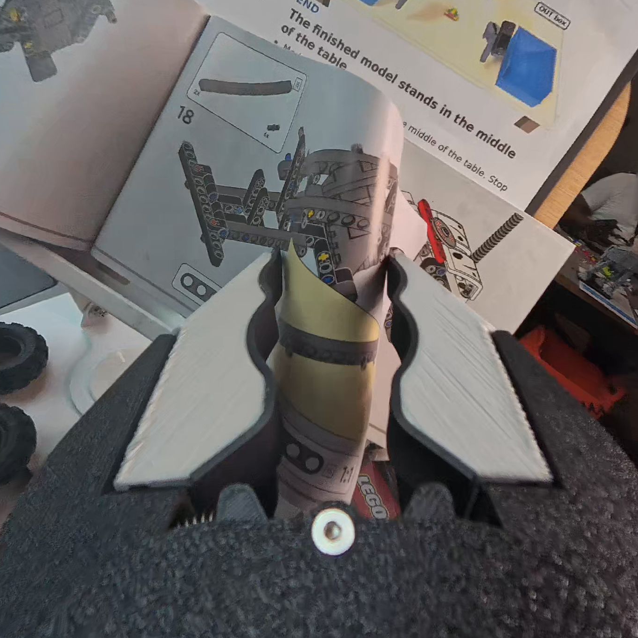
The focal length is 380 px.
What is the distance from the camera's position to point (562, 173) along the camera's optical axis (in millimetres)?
153

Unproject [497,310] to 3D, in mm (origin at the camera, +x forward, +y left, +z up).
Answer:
(165, -81, 5)

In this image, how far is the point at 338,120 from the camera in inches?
4.78

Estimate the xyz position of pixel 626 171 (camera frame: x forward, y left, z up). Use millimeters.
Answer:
(1905, -1683, 815)

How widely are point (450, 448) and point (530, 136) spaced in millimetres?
149

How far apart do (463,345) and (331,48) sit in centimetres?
14.7

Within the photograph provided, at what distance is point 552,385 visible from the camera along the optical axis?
78mm

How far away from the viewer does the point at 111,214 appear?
0.604 feet

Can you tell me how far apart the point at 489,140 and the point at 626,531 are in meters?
0.150

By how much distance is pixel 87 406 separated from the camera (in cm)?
30.0

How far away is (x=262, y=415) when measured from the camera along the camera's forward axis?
7.5 cm

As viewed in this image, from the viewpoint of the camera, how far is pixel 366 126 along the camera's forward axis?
0.120 m

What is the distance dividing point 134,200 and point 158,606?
0.175 meters

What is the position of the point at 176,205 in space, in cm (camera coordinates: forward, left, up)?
(17.9, 6.7, 5.6)

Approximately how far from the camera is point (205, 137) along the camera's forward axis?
17.1cm

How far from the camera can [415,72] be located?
0.154m

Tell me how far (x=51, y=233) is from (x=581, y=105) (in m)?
0.247
